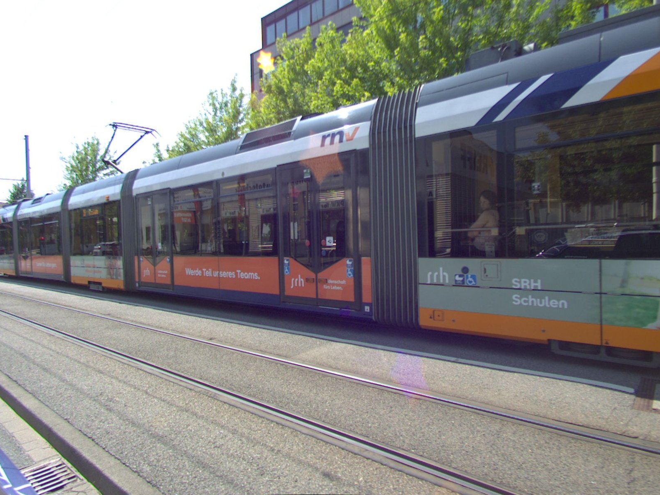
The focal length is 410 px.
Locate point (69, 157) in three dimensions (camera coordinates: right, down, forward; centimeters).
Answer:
(-2291, -767, 3545)

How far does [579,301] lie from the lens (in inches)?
161

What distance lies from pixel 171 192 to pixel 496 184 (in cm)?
679

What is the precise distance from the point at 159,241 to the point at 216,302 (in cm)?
295

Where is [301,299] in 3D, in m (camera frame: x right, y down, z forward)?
(-0.44, 0.79, 6.43)

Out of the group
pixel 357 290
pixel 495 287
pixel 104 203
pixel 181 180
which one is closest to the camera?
pixel 495 287

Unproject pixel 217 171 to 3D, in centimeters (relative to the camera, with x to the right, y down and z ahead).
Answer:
(-215, -140, 775)

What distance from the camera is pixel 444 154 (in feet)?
16.4

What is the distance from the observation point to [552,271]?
13.9 feet

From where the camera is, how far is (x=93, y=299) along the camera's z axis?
423 inches

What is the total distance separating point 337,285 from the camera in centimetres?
599

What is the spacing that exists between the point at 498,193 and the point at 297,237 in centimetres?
307

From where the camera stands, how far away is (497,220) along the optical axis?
465 cm

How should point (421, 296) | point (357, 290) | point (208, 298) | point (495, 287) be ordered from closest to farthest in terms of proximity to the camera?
point (495, 287), point (421, 296), point (357, 290), point (208, 298)

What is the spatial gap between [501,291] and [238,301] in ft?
14.9

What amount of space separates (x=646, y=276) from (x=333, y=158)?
3.80 metres

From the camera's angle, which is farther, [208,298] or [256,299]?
[208,298]

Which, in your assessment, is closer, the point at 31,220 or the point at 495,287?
the point at 495,287

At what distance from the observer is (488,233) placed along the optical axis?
4595mm

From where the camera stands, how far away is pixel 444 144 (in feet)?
16.4

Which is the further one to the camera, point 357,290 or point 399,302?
point 357,290

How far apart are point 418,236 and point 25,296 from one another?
40.1 ft

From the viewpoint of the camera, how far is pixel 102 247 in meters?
12.2
